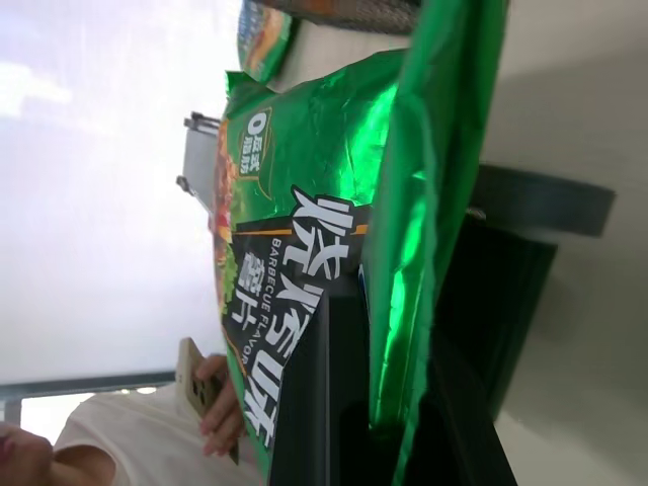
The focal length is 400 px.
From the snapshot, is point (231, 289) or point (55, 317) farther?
point (55, 317)

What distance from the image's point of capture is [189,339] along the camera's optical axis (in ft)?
1.431

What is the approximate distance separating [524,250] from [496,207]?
0.014 m

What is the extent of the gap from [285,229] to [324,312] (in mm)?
52

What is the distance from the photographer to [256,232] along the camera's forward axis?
14.0cm

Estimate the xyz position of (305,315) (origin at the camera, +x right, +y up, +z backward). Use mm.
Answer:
(-5, -19, -113)

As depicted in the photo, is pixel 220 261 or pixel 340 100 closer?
pixel 340 100

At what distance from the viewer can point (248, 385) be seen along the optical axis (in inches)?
5.43

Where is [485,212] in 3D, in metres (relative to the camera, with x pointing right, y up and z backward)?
(0.044, 0.010, -0.107)

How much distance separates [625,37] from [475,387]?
153 millimetres

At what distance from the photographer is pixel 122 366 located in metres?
0.960

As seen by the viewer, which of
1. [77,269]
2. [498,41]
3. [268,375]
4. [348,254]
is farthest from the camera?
[77,269]

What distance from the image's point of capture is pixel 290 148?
0.120 meters

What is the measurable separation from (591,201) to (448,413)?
0.070 m

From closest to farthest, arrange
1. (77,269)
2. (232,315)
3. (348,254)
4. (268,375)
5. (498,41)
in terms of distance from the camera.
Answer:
1. (498,41)
2. (348,254)
3. (268,375)
4. (232,315)
5. (77,269)

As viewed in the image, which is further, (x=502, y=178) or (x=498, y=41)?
(x=502, y=178)

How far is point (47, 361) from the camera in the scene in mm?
895

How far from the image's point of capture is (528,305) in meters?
0.108

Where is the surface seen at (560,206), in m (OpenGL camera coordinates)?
(0.059, 0.010, -0.096)

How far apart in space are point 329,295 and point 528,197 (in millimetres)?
58

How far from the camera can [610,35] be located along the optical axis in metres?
0.147

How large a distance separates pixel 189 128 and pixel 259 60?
158 millimetres

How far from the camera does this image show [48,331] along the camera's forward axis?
0.870 metres
